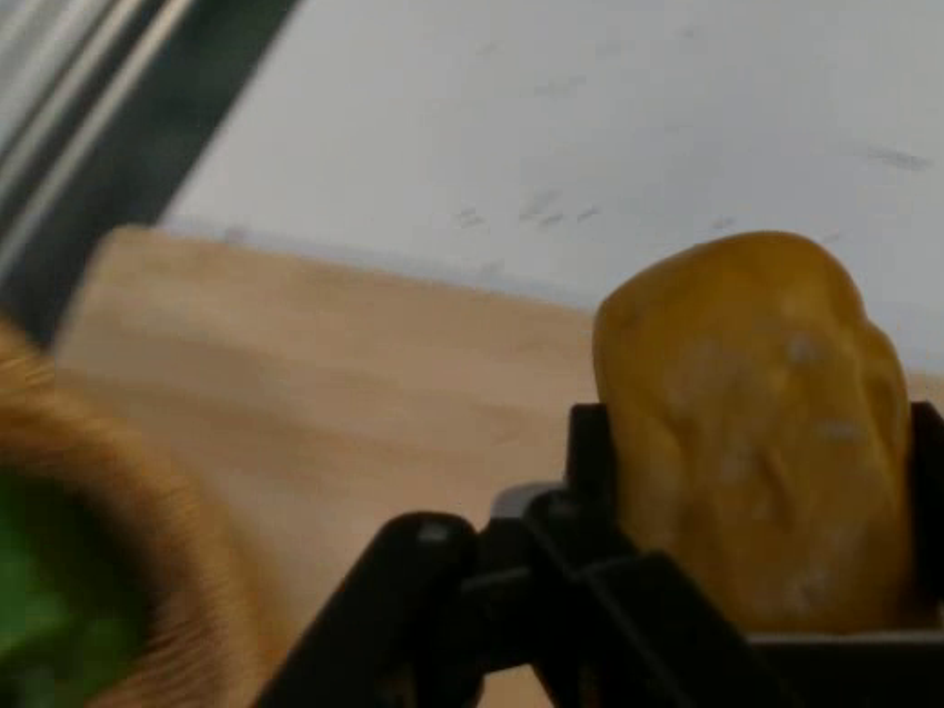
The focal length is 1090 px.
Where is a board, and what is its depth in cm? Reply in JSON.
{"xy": [331, 363], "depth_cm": 44.5}
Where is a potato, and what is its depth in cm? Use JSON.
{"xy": [757, 427], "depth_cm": 15.6}
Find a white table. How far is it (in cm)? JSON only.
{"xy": [694, 55], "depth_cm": 49.8}
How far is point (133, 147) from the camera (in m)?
0.660
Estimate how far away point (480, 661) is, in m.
0.129
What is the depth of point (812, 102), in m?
0.472
